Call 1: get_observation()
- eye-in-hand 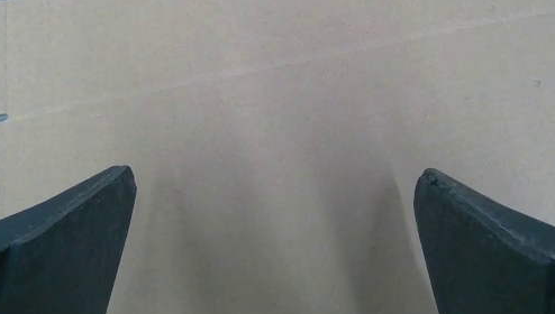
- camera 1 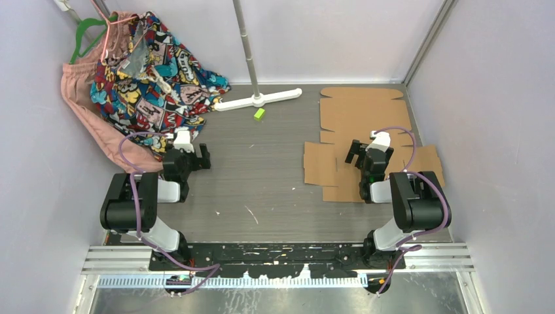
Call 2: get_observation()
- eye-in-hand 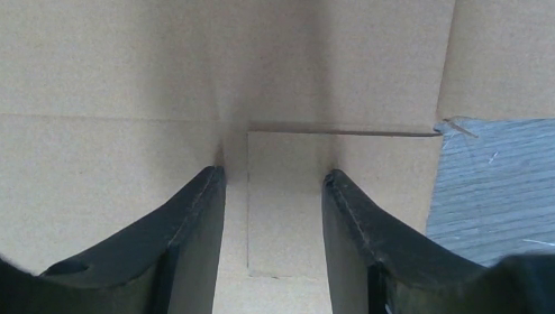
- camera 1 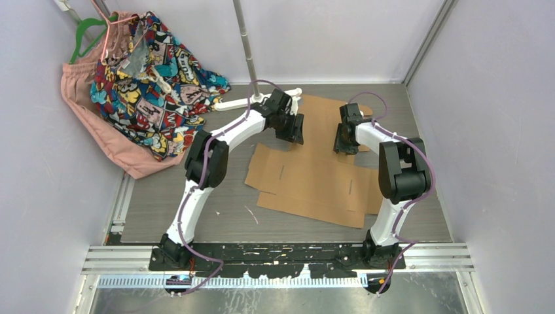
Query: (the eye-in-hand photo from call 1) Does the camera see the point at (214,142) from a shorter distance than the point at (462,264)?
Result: No.
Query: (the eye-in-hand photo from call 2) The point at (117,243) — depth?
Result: Estimated at 0.089 metres.
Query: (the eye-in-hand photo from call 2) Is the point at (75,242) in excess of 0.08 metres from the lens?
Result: Yes.
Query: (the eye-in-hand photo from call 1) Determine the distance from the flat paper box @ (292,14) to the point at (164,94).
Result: Best guess: 0.062 metres.
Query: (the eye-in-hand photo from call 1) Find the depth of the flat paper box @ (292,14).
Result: It's about 0.199 metres away.
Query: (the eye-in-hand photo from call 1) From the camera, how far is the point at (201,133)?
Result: About 0.188 metres.
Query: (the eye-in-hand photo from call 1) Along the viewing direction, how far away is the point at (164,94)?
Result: That's 0.193 metres.
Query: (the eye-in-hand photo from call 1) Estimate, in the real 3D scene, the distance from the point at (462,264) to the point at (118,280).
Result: They're about 0.118 metres apart.
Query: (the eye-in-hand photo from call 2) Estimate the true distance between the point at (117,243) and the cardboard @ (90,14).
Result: They're about 0.073 metres apart.
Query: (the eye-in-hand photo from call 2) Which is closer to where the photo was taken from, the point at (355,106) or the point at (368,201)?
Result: The nearer one is the point at (368,201).
